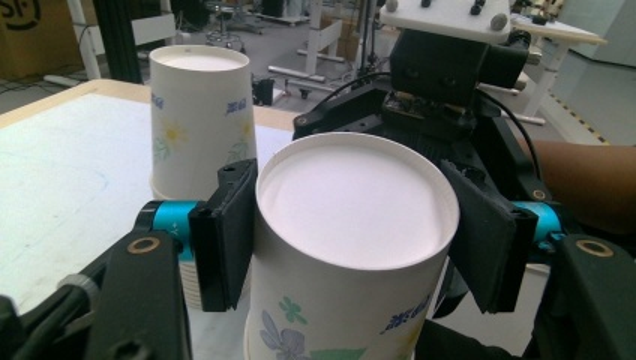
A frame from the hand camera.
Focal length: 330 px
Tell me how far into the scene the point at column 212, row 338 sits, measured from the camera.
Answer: 23.5 cm.
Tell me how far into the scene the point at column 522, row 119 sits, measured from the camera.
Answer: 243.0 cm.
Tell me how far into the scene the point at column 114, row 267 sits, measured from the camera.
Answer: 6.1 cm.
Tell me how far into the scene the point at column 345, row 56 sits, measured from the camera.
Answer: 336.3 cm.
